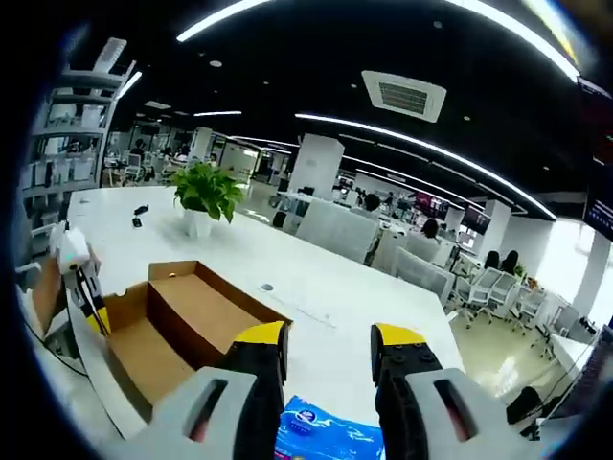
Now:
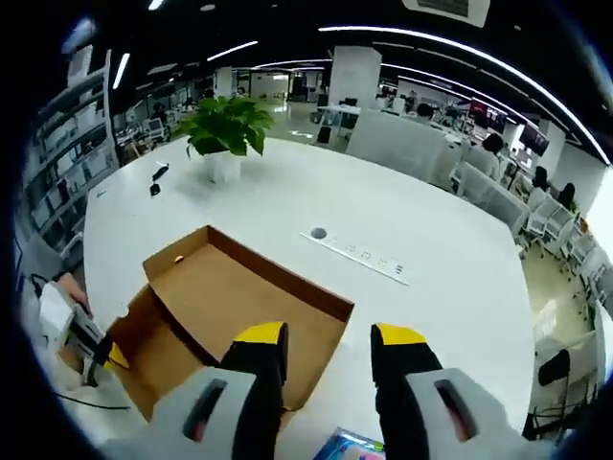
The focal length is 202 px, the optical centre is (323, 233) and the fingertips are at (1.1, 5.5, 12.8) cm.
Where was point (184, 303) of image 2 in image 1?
[181, 304]
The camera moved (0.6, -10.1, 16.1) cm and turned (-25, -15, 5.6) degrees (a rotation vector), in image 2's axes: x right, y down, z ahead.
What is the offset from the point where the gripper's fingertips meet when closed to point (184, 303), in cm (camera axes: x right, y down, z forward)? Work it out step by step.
Same point in image 1: (181, 304)
Lens distortion: too large to triangulate
Depth: about 22.9 cm
Right of the camera: about -20.1 cm
Down from the camera: about 10.1 cm
From the fingertips = (right, down, depth) - fingertips = (-20.1, 10.1, 22.9) - (1.1, 5.5, 12.8) = (-21.2, 4.6, 10.1) cm
Between the fingers? no
